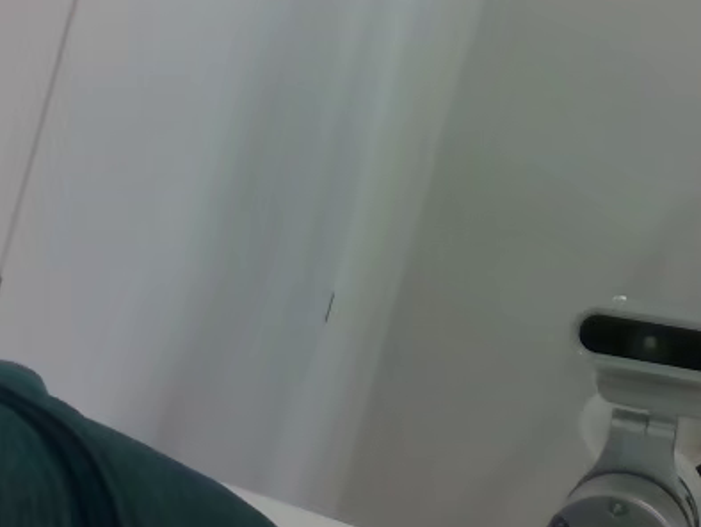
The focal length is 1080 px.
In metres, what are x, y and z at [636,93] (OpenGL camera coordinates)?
(0.449, 0.268, -1.685)

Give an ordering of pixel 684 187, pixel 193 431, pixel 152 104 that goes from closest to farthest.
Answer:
pixel 152 104, pixel 193 431, pixel 684 187

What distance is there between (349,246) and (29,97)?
753mm

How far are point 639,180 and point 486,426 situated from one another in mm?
458

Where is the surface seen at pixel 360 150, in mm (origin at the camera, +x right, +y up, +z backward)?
(12, 141, -1347)

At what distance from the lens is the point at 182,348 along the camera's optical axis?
3.376ft

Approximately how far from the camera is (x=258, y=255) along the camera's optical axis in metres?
1.137

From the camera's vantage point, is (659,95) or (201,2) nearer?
(201,2)

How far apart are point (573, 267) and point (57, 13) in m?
1.150

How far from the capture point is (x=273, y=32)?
1012 millimetres

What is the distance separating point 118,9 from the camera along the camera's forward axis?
764 mm

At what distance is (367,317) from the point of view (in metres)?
1.603

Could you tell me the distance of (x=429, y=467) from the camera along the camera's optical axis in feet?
5.707

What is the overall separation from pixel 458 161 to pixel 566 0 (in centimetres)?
30.4

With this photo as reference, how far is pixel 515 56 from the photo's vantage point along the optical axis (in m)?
1.713

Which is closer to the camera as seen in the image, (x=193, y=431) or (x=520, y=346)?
(x=193, y=431)

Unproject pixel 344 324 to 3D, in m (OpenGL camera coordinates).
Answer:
(-0.009, -0.085, -1.504)

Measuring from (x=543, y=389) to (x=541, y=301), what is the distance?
0.138 m

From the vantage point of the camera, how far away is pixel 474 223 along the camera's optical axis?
172.9 cm

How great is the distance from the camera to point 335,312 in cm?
144.4

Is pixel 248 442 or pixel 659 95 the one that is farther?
pixel 659 95

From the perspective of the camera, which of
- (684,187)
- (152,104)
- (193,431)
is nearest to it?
(152,104)

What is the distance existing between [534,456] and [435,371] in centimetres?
20.6
